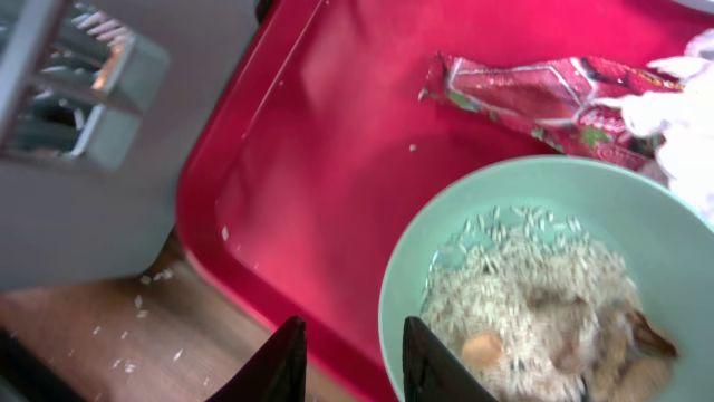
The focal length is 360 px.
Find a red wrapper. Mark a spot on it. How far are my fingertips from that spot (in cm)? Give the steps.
Where the fingertips would meet: at (352, 332), depth ~ 9.5 cm
Red wrapper: at (537, 96), depth ~ 15.6 cm
Forward = object depth - fingertip depth = 15.6 - 9.5 = 6.1 cm
Right of the fingertips ~ 8.0 cm
Down from the fingertips ~ -8.0 cm
Total distance = sqrt(forward**2 + right**2 + down**2) = sqrt(6.1**2 + 8.0**2 + (-8.0)**2) = 12.9 cm
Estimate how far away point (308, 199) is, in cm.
19.6
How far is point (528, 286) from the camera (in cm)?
15.5
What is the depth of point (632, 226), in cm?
13.7
